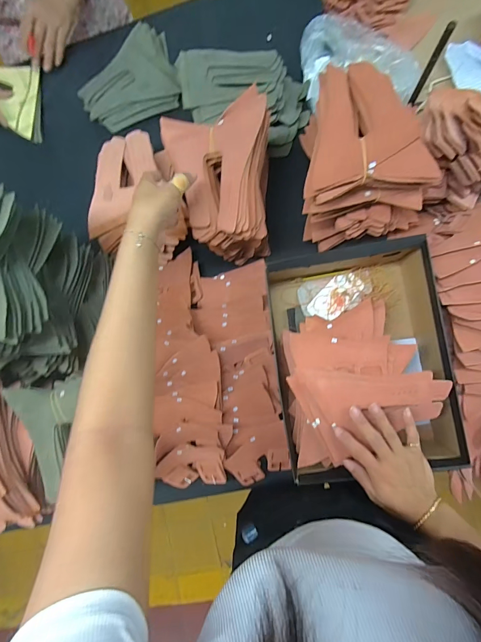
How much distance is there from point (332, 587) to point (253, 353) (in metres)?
0.37

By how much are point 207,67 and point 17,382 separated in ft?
2.07

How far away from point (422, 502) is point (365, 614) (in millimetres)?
267

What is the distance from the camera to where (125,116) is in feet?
2.18

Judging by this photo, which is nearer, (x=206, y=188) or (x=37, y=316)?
(x=37, y=316)

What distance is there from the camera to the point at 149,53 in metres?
0.66

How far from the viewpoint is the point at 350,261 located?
1.802 feet

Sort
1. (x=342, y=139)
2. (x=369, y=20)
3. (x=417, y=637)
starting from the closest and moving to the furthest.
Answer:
(x=417, y=637) → (x=342, y=139) → (x=369, y=20)

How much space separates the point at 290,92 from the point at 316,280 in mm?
346

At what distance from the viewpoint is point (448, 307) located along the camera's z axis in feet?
1.62

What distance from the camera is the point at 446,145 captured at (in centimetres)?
47.4

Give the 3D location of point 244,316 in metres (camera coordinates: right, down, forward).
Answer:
(0.007, -0.007, 0.555)

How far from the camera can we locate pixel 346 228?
0.52 meters

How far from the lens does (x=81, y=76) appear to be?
2.315 ft

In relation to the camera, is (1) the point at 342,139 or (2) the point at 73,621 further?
(1) the point at 342,139

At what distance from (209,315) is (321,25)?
56.9cm

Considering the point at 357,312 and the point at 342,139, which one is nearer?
the point at 342,139

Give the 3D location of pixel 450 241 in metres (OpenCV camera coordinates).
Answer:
(0.337, -0.128, 0.520)

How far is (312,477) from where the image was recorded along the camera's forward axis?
19.37 inches

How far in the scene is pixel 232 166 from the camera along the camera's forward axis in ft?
1.48

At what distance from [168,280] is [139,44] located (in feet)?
1.62

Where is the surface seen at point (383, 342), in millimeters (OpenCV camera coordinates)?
(220, 34, 500)

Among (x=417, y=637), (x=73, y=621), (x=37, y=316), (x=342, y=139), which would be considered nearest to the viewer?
(x=73, y=621)
